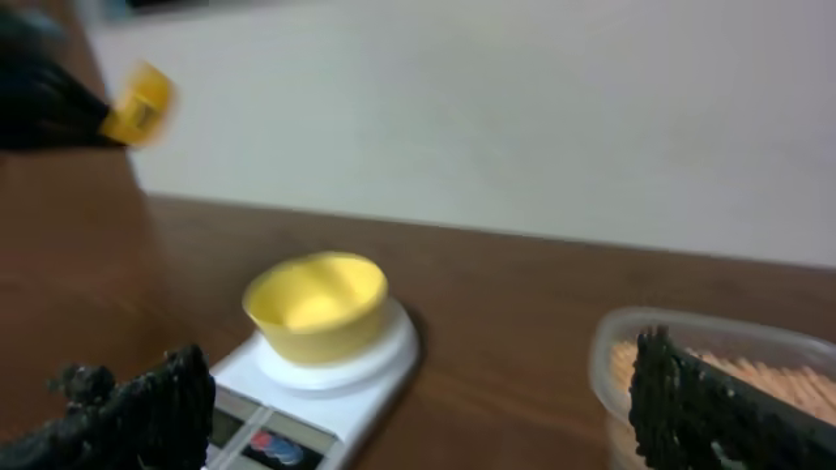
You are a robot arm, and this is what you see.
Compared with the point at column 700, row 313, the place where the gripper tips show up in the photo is lower.
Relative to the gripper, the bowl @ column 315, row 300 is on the left.
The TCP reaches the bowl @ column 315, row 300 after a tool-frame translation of 10 centimetres left, 16 centimetres down and 28 centimetres forward.
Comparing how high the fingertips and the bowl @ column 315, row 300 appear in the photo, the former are lower.
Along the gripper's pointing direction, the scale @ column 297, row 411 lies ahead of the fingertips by 17 centimetres.
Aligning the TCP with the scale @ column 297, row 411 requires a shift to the left.
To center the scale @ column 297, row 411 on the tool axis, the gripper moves 9 centimetres left and 19 centimetres down.
